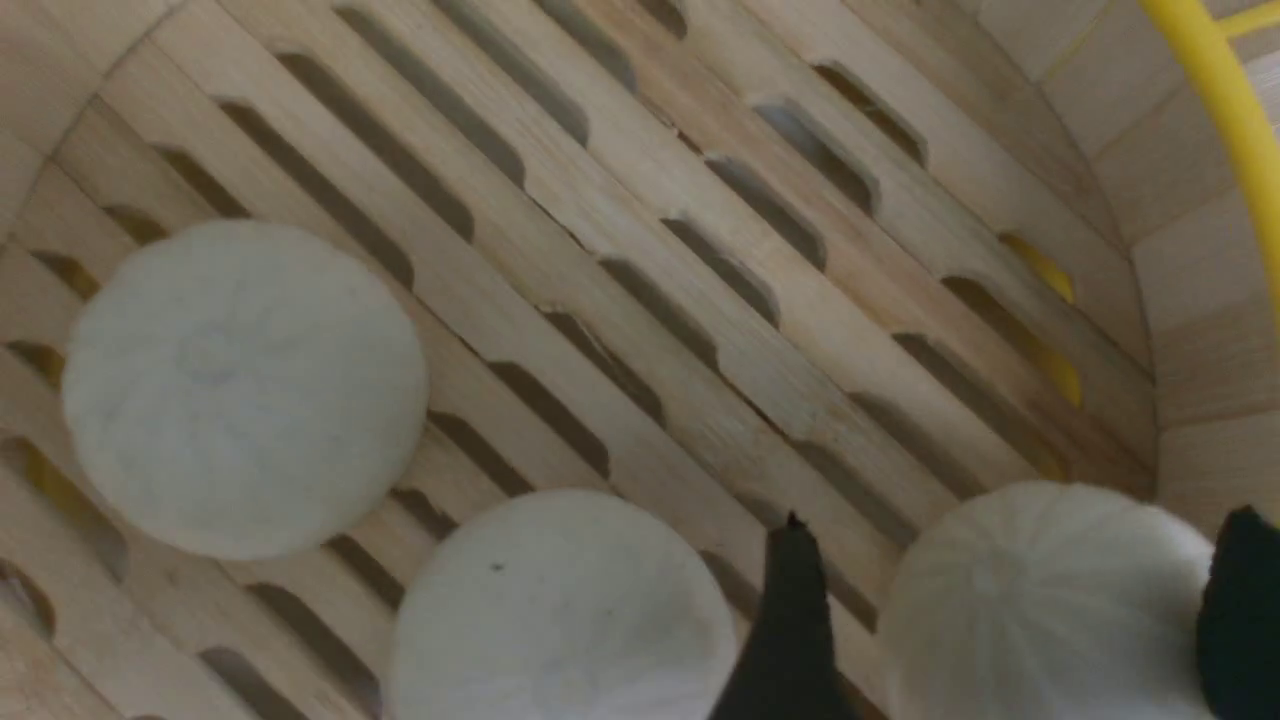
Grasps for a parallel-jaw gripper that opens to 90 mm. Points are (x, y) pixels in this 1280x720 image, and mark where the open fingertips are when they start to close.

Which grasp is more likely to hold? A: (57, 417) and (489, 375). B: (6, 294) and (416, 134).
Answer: A

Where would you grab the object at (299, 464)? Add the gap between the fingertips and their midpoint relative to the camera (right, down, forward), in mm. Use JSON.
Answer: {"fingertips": [[174, 615], [368, 197]], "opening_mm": 77, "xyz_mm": [-66, 4, 156]}

